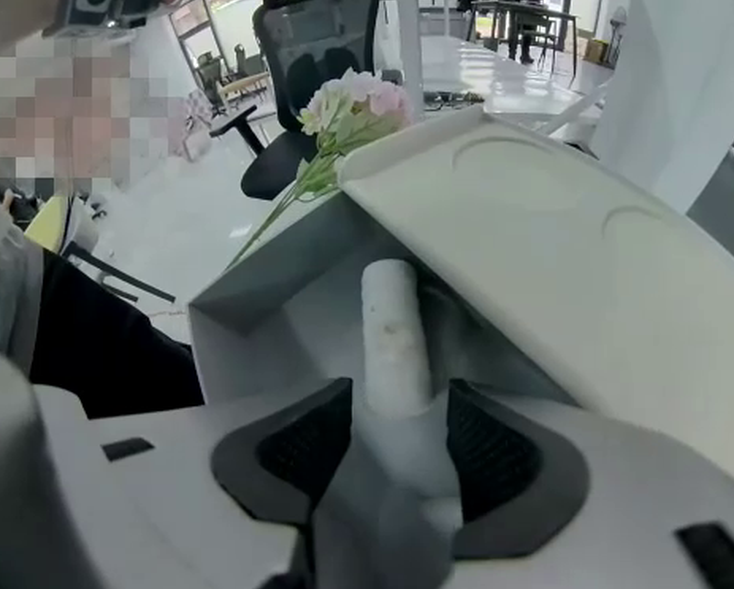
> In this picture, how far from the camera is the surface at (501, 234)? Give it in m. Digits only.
0.093
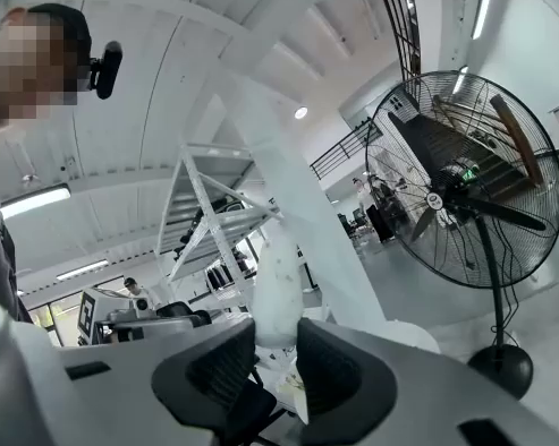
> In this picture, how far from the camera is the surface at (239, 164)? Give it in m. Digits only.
1.282
